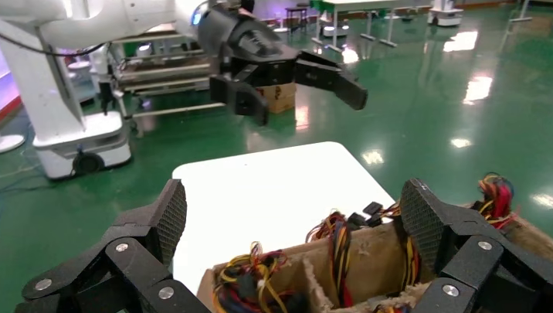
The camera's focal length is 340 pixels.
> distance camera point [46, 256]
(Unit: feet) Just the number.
5.1
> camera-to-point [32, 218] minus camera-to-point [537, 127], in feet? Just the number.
-2.5
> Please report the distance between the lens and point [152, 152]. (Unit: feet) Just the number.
7.7
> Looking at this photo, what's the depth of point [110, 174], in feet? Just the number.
7.0
